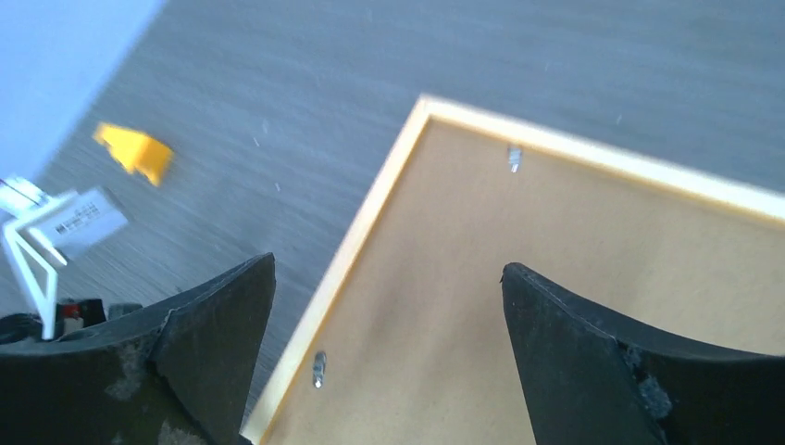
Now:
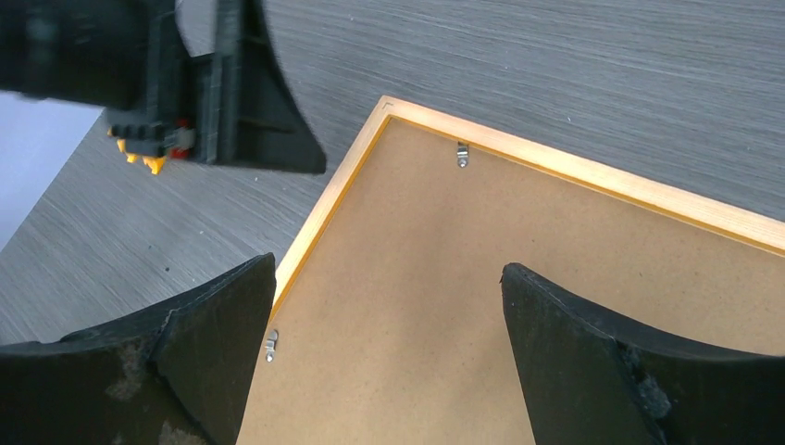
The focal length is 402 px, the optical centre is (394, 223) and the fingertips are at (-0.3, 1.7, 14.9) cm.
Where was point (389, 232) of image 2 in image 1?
[442, 240]
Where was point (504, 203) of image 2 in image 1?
[565, 206]
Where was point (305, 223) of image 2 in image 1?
[346, 236]
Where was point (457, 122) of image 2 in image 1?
[503, 122]
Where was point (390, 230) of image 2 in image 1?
[442, 238]
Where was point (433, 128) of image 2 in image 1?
[478, 127]
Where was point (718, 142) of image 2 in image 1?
[777, 136]
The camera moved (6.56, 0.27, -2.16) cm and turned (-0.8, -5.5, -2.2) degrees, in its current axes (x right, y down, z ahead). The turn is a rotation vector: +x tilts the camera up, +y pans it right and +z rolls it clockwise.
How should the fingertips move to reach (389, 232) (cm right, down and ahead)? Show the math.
Same point in image 1: (442, 240)
Lens distortion: small
Corrected for the turn = (442, 240) rotated by (0.8, 5.5, 2.2) degrees = (481, 237)
Parallax in x = 481 − 389 = 92 px
Pixels from centre = 481 − 394 = 87 px
Depth = (focal length × move right − pixels from centre × move ahead) / parallax = (402 × 6.56 − 87 × (-2.16)) / 92 = (2637.12 − (-187.92)) / 92 = 2825.04 / 92 = 30.7 cm
Right of the camera = (x − centre x) × depth / focal length = (389 − 394) × 30.7 / 402 = -0.4 cm
Down from the camera = (y − centre y) × depth / focal length = (232 − 223) × 30.7 / 402 = 0.7 cm
Offset = (right, down, depth) − fingertips = (-0.4, 0.7, 30.7) − (-0.3, 1.7, 14.9) = (-0.1, -1.0, 15.8) cm
Between the fingers? no
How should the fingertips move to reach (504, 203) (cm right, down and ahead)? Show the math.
Same point in image 1: (565, 206)
Lens distortion: small
Corrected for the turn = (565, 206) rotated by (0.8, 5.5, 2.2) degrees = (613, 207)
Parallax in x = 613 − 504 = 109 px
Pixels from centre = 613 − 394 = 219 px
Depth = (focal length × move right − pixels from centre × move ahead) / parallax = (402 × 6.56 − 219 × (-2.16)) / 109 = (2637.12 − (-473.04)) / 109 = 3110.16 / 109 = 28.5 cm
Right of the camera = (x − centre x) × depth / focal length = (504 − 394) × 28.5 / 402 = 7.8 cm
Down from the camera = (y − centre y) × depth / focal length = (203 − 223) × 28.5 / 402 = -1.4 cm
Offset = (right, down, depth) − fingertips = (7.8, -1.4, 28.5) − (-0.3, 1.7, 14.9) = (8.1, -3.1, 13.6) cm
Between the fingers? no
